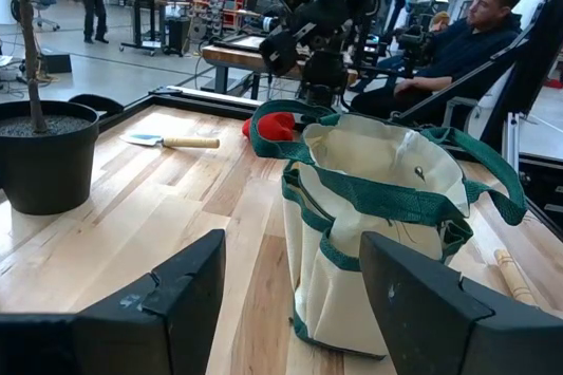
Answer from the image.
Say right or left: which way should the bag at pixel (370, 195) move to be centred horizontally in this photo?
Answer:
Left
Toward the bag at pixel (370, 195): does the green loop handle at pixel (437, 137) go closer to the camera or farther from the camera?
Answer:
Closer
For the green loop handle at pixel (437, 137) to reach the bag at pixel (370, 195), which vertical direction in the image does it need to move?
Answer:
Down
